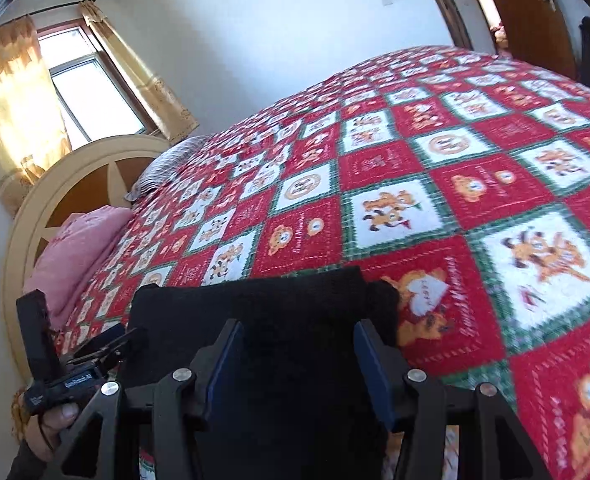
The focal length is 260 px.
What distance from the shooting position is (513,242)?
4.83 inches

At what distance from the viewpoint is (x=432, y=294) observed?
13.7 cm

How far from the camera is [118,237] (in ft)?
2.755

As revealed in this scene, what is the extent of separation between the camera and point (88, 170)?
1.070 metres

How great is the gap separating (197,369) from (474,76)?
66.2cm

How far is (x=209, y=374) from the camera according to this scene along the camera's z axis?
76mm

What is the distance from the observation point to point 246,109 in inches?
85.53

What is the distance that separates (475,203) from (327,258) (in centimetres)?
13.1

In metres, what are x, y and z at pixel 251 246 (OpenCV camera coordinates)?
(-0.048, 0.007, 0.283)

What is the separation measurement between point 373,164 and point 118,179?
1.548 m

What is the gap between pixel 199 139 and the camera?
144.8cm

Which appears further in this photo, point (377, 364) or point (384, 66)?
point (384, 66)

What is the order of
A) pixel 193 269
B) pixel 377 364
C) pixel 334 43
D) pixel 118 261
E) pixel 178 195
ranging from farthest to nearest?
pixel 334 43 > pixel 178 195 > pixel 118 261 > pixel 193 269 > pixel 377 364

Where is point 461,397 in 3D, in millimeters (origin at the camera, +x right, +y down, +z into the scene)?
(53, 49, 57)

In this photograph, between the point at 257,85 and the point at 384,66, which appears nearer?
the point at 384,66

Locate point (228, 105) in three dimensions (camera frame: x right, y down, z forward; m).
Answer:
(-0.631, -1.285, 2.153)

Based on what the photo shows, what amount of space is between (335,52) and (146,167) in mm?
1737

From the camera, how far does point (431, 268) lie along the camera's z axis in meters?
0.150

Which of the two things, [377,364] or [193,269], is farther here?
[193,269]

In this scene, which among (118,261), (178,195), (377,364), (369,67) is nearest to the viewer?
(377,364)

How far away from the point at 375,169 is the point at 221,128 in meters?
2.422

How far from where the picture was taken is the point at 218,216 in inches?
16.68

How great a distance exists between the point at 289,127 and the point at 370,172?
408mm
